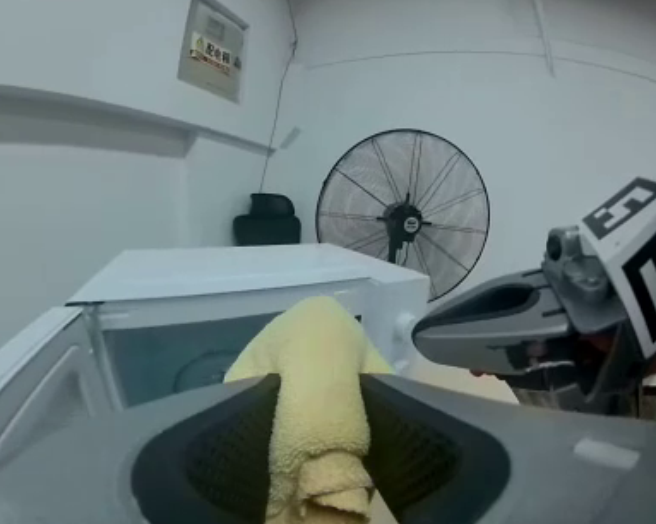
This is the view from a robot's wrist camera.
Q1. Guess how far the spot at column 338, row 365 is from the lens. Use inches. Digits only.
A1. 3.7

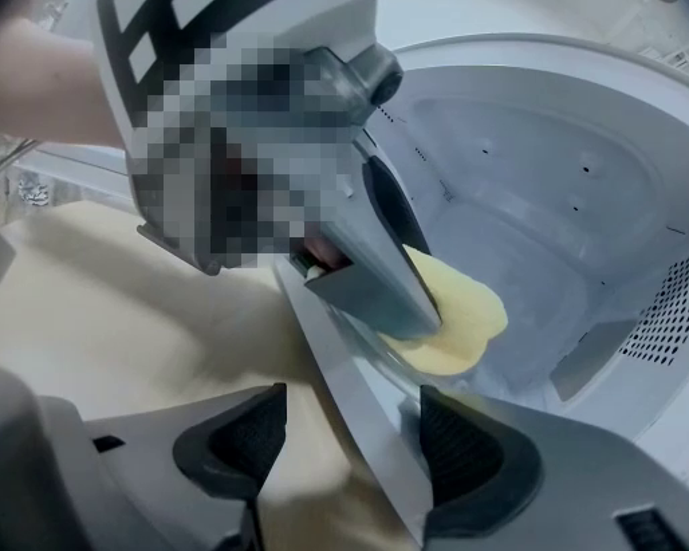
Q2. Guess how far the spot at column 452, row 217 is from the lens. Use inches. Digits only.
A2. 13.0

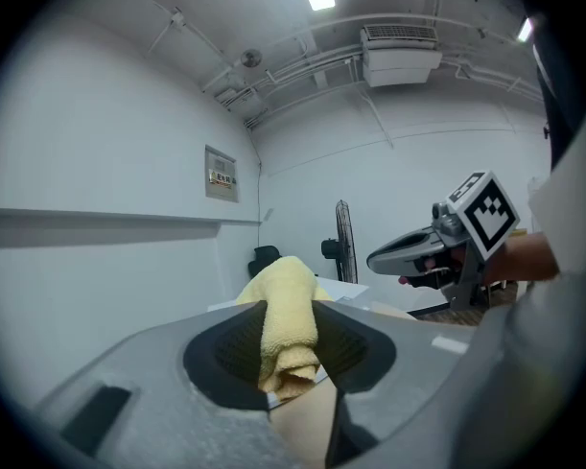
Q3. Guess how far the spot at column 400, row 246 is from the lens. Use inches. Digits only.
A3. 7.8

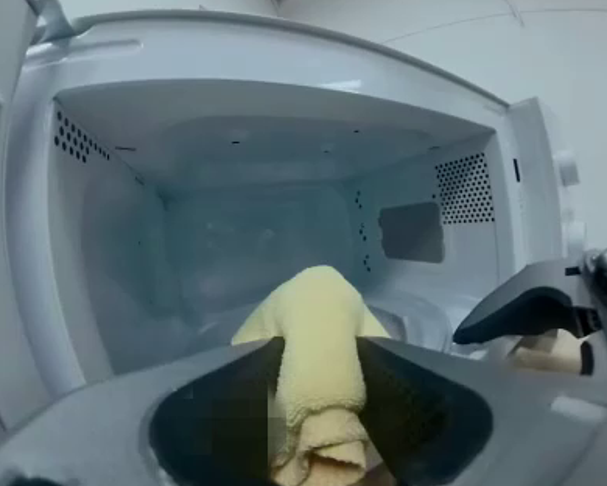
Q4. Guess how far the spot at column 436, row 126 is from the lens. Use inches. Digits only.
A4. 5.8

